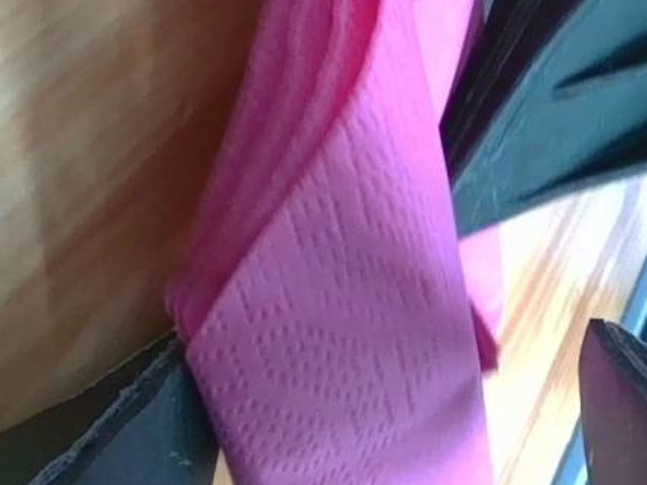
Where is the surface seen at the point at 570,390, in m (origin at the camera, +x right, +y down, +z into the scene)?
(0.103, 0.061, 0.401)

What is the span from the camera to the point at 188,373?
13.1cm

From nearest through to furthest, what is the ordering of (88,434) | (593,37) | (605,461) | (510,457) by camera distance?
(88,434) < (605,461) < (593,37) < (510,457)

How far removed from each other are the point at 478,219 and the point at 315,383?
0.239 ft

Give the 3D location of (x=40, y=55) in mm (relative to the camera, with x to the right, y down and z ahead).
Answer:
(-32, -22, 115)

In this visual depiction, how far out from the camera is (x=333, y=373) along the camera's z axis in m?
0.14

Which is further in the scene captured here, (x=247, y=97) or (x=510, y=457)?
(x=510, y=457)

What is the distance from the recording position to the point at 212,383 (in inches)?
5.30

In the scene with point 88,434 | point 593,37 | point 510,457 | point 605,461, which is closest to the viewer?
point 88,434

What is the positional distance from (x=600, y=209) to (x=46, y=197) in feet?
1.00

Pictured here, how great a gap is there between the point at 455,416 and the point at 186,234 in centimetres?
4.8

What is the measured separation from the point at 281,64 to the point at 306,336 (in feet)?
0.12

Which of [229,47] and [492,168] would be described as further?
[492,168]

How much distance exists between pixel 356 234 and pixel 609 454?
4.4 centimetres

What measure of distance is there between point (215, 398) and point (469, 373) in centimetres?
3.7

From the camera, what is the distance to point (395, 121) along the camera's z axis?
0.414 feet

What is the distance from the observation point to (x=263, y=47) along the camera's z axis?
0.427ft

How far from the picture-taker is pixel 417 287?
0.14 meters

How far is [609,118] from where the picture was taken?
20.3 centimetres

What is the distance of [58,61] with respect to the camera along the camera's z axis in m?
0.12

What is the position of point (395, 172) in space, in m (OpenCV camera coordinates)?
(0.010, -0.009, 0.128)

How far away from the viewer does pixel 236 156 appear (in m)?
0.13

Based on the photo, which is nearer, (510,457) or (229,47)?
(229,47)
